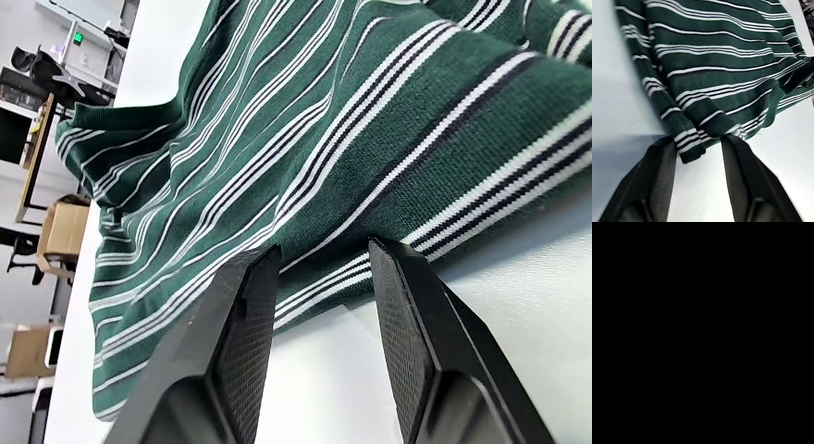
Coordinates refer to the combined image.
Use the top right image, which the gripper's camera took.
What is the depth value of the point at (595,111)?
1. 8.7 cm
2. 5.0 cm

1

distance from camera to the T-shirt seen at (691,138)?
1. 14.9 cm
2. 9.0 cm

2

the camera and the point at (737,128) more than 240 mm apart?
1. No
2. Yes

1

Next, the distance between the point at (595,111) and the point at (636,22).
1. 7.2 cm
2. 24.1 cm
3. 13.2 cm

1

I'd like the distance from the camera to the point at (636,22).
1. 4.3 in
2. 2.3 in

1

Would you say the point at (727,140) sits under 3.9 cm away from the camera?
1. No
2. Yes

1

